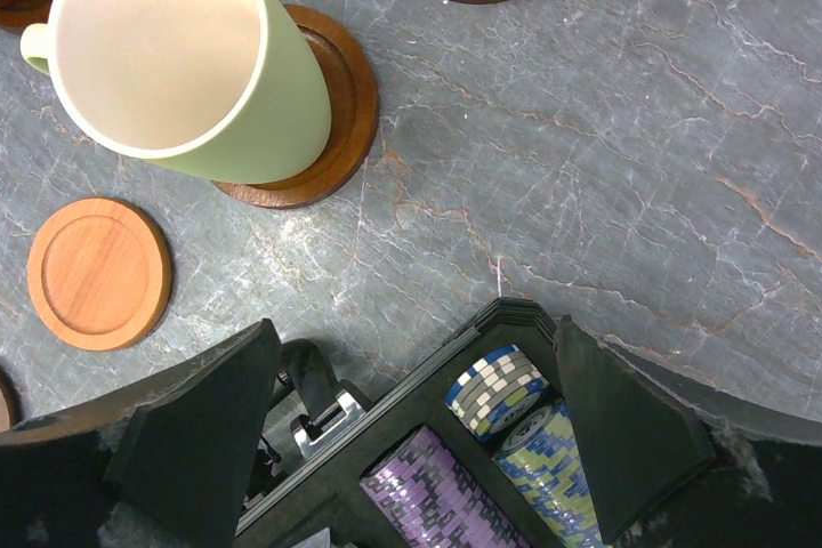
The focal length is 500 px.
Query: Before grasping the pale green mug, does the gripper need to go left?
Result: yes
